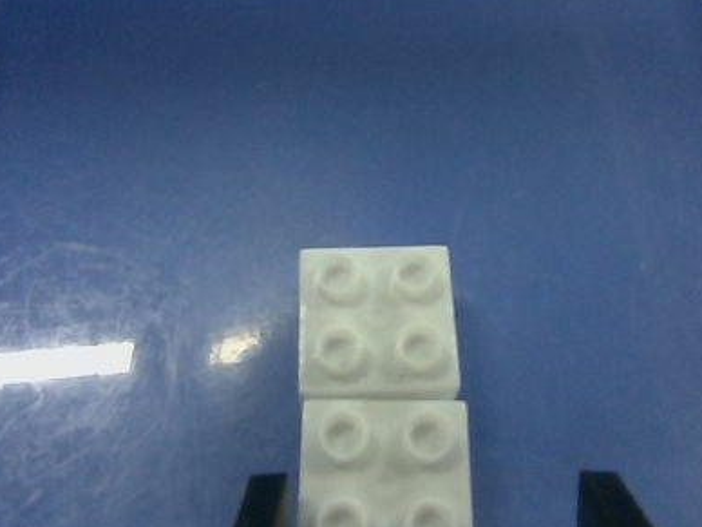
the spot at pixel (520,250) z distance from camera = 0.203 metres
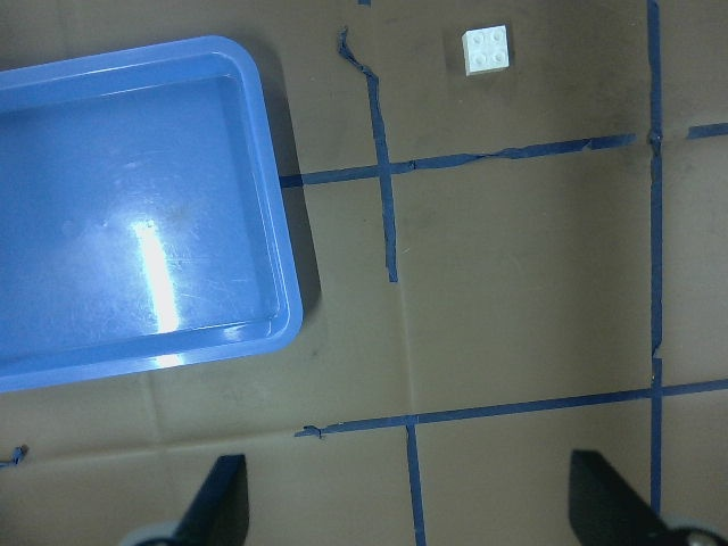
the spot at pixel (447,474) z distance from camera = 0.523 metres
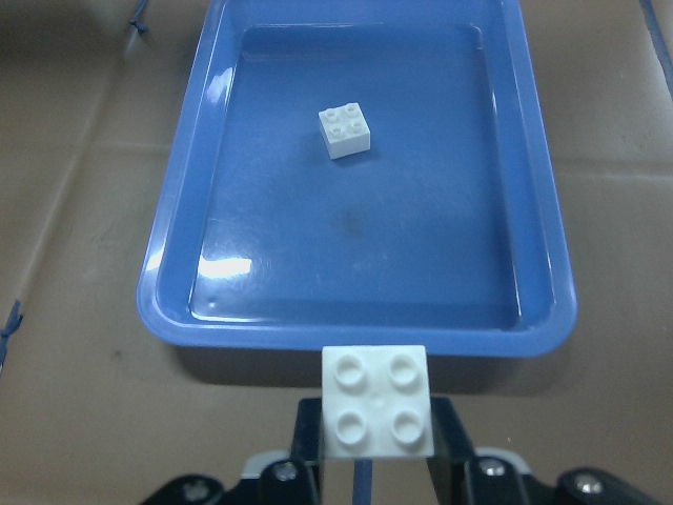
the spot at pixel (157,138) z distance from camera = 0.398 metres
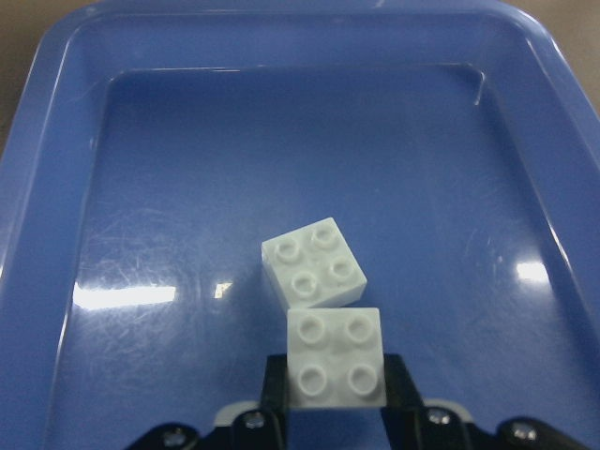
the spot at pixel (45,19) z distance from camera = 0.269 metres
